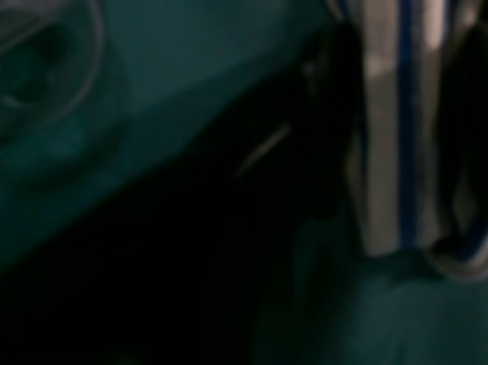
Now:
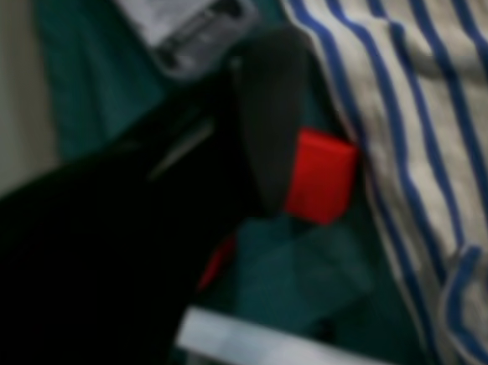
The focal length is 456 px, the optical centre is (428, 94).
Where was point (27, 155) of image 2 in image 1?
out of view
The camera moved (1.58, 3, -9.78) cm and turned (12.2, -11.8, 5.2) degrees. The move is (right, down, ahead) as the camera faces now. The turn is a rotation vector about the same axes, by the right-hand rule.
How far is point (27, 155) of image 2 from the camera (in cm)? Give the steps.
In image 1: out of view, so can't triangulate
Depth ≈ 23.0 cm
